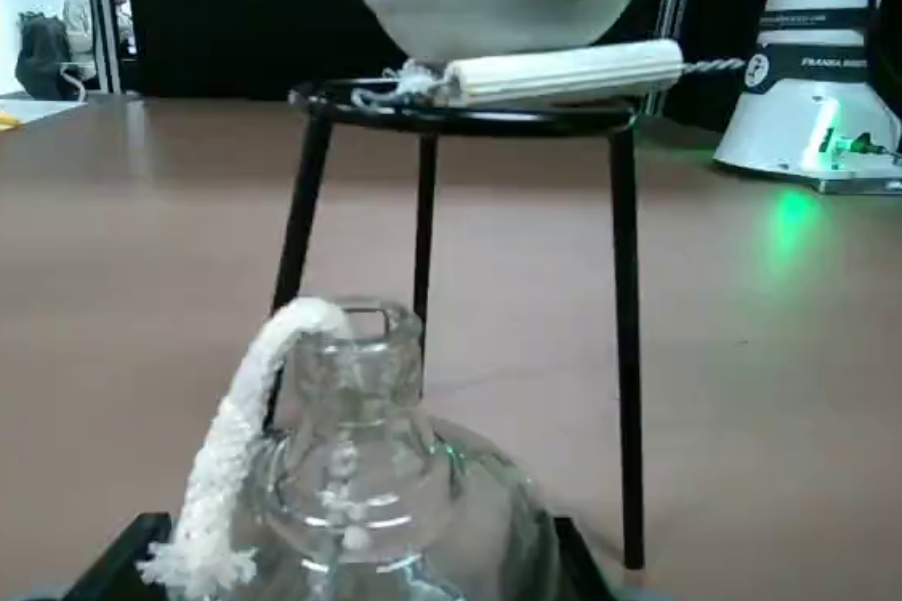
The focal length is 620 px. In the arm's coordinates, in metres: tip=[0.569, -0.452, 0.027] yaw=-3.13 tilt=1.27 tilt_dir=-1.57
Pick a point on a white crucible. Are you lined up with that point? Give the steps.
White crucible: pixel (510, 0)
Where the gripper would land, going straight down: (359, 523)
Gap right in the picture ≈ 0.028 m
Gap up in the picture ≈ 0.015 m
Picture right, in the arm's axes = (cos(yaw), sin(yaw)) = (cos(-3.13), sin(-3.13)) = (-1.000, -0.012)
Picture up, in the arm's axes = (-sin(yaw), cos(yaw)) = (0.012, -1.000)
Move = gap right × picture right + gap up × picture up = 0.028 × (-1.000, -0.012) + 0.015 × (0.012, -1.000) = (-0.028, -0.015) m
Goal = tip + move = (0.569, -0.452) + (-0.028, -0.015) = (0.541, -0.467) m
Length of the move = √((-0.028)² + (-0.015)²) = 0.032 m
Lined up (within 0.02 m)? 0.032 ≥ 0.02, so no
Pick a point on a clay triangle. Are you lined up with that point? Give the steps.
Clay triangle: pixel (564, 69)
Where the gripper would land, going straight down: (359, 523)
Gap right in the picture ≈ 0.041 m
Gap up in the picture ≈ 0.019 m
Picture right, in the arm's axes = (cos(yaw), sin(yaw)) = (cos(-3.13), sin(-3.13)) = (-1.000, -0.012)
Picture up, in the arm's axes = (-sin(yaw), cos(yaw)) = (0.012, -1.000)
Move = gap right × picture right + gap up × picture up = 0.041 × (-1.000, -0.012) + 0.019 × (0.012, -1.000) = (-0.041, -0.019) m
Goal = tip + move = (0.569, -0.452) + (-0.041, -0.019) = (0.528, -0.471) m
Length of the move = √((-0.041)² + (-0.019)²) = 0.045 m
Lined up (within 0.02 m)? 0.045 ≥ 0.02, so no
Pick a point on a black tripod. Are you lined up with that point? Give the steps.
Black tripod: pixel (627, 329)
Where the gripper would land, going straight down: (359, 523)
Gap right in the picture ≈ 0.066 m
Gap up in the picture ≈ 0.022 m
Picture right, in the arm's axes = (cos(yaw), sin(yaw)) = (cos(-3.13), sin(-3.13)) = (-1.000, -0.012)
Picture up, in the arm's axes = (-sin(yaw), cos(yaw)) = (0.012, -1.000)
Move = gap right × picture right + gap up × picture up = 0.066 × (-1.000, -0.012) + 0.022 × (0.012, -1.000) = (-0.066, -0.023) m
Goal = tip + move = (0.569, -0.452) + (-0.066, -0.023) = (0.503, -0.475) m
Length of the move = √((-0.066)² + (-0.023)²) = 0.070 m
Lined up (within 0.02 m)? 0.070 ≥ 0.02, so no
